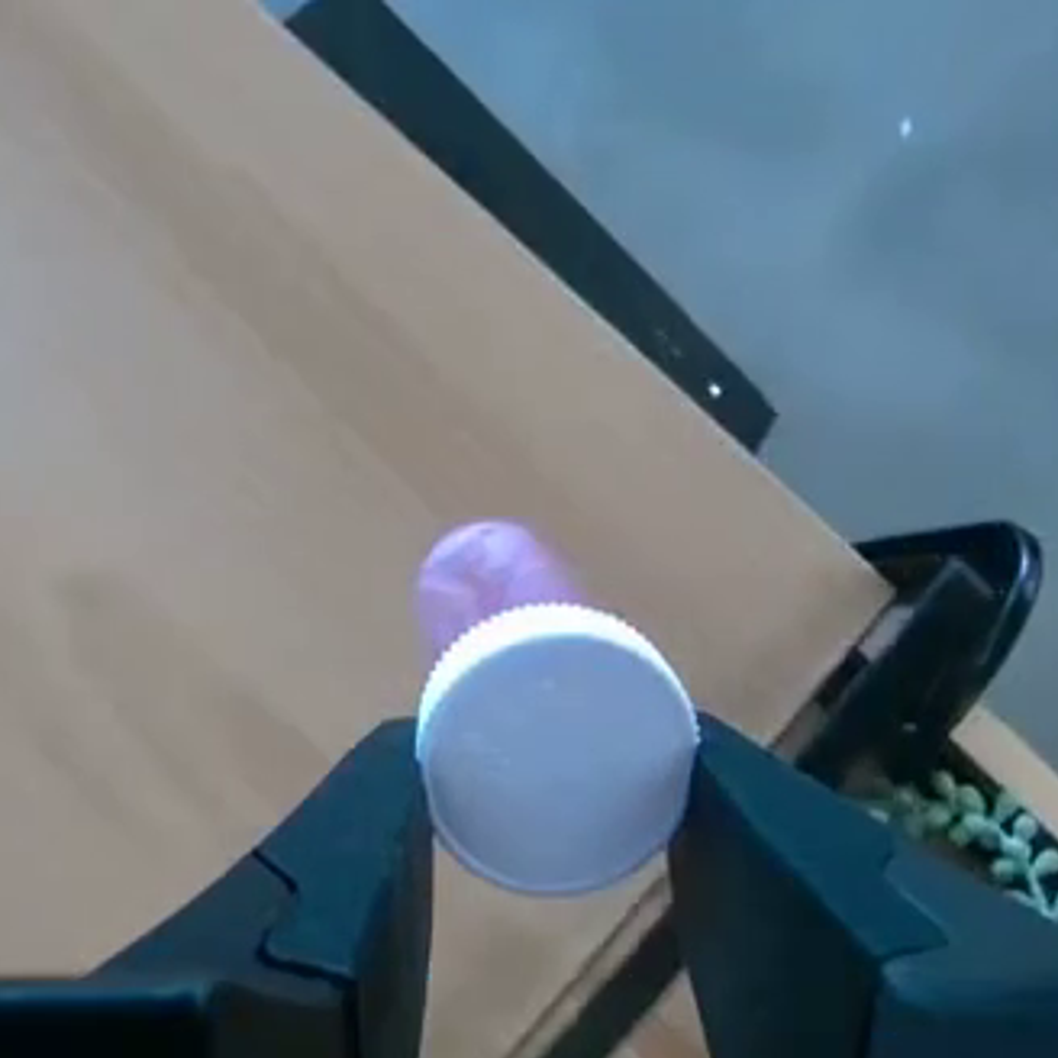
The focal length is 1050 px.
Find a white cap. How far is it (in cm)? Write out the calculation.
Pixel: (553, 749)
Opposite edges: (556, 604), (556, 895)
Apparent span = 895 - 604 = 291 px
Physical span: about 2.7 cm
Distance = focal length * physical span / apparent span = 1050 * 2.7 / 291 = 9.7 cm
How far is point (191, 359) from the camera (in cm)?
23.1
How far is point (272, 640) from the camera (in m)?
0.229
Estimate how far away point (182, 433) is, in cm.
23.0
